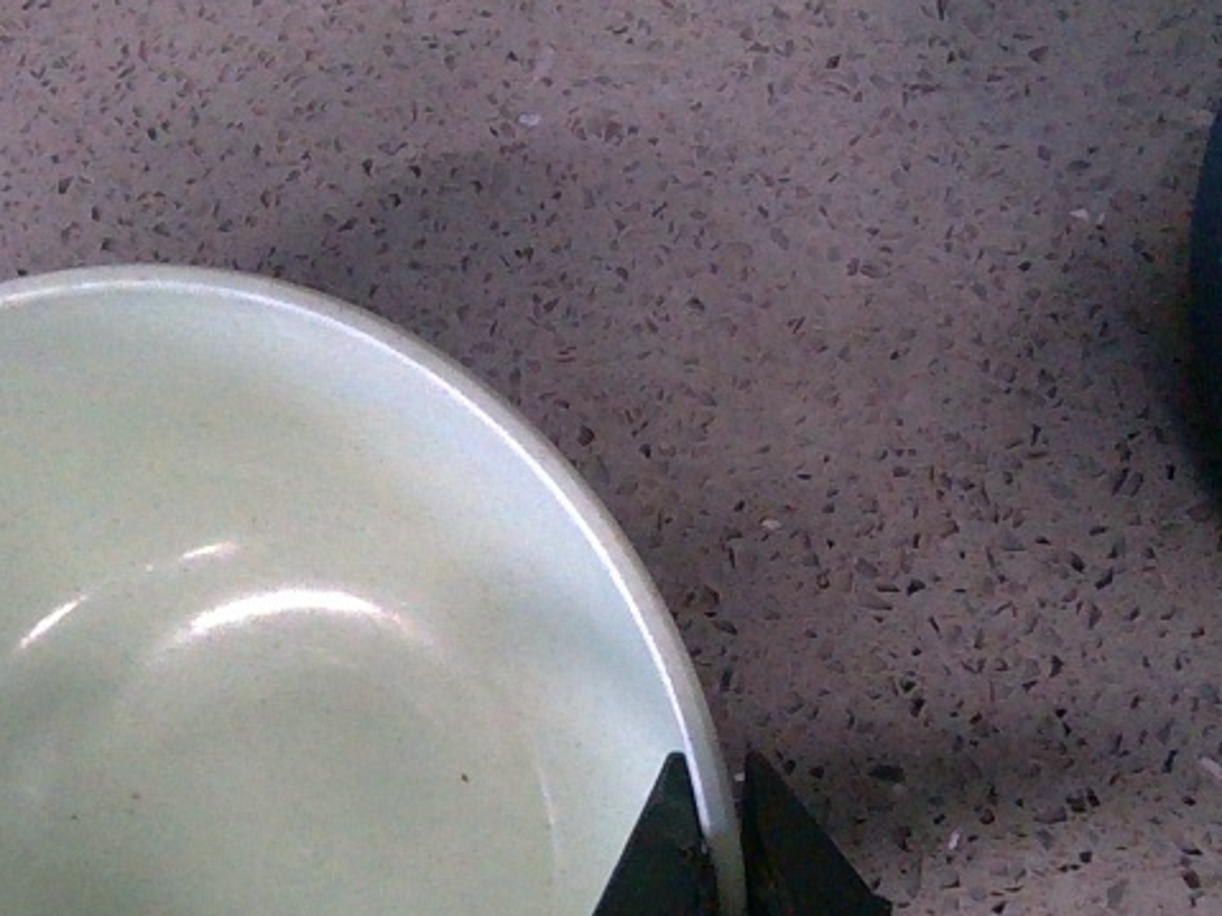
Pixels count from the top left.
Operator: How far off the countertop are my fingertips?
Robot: ~35 mm.
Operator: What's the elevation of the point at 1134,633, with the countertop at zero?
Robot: ~0 mm.
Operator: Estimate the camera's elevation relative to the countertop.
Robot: ~137 mm.
